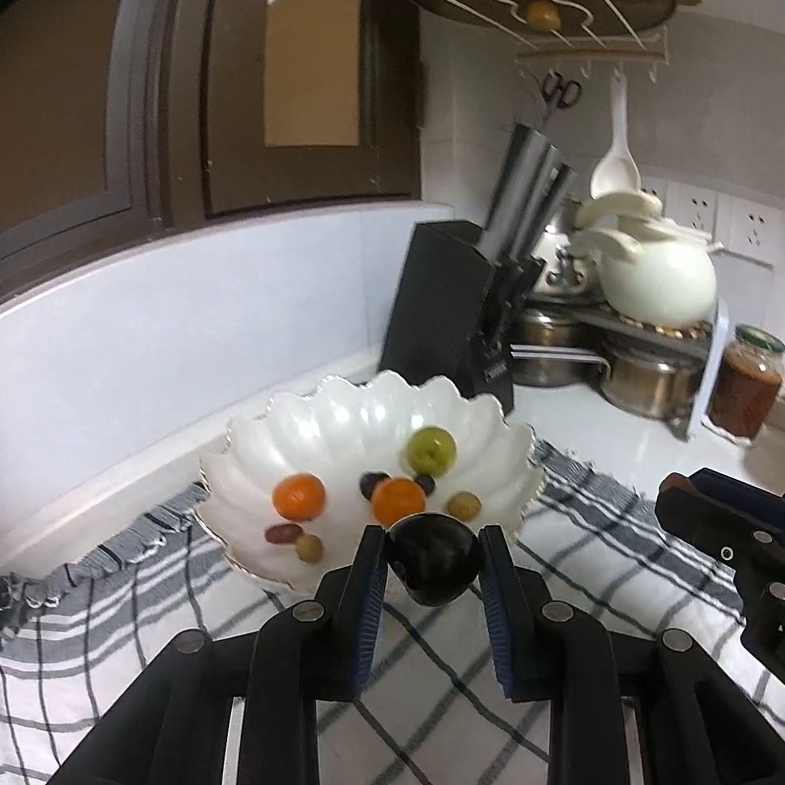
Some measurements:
To reach the yellowish small fruit @ [462, 505], the cream pot @ [658, 278] would have to move horizontally in the image, toward the left.
Pushing the black knife block @ [449, 318] to the dark plum moves it, in depth from the camera, closer
the dark plum is the destination; in depth from the camera, the yellowish small fruit @ [462, 505] goes closer
the cream pot @ [658, 278] is the destination; in depth from the camera, the checked cloth @ [436, 722] goes farther
The green fruit @ [430, 449] is offset from the checked cloth @ [436, 722], in the camera's directions, by 0.5 cm left, 16.2 cm up and 16.6 cm forward.
Pushing the dark plum to the jar moves it, in depth from the camera, farther
Vertical direction of the scalloped white bowl @ [332, 422] from the cream pot @ [658, 278] in the frame: down
